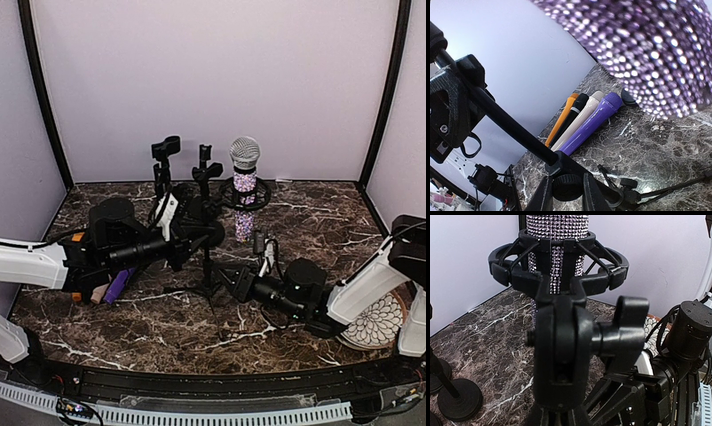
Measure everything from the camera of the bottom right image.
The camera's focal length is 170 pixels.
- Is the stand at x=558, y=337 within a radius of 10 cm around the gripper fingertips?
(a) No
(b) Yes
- (b)
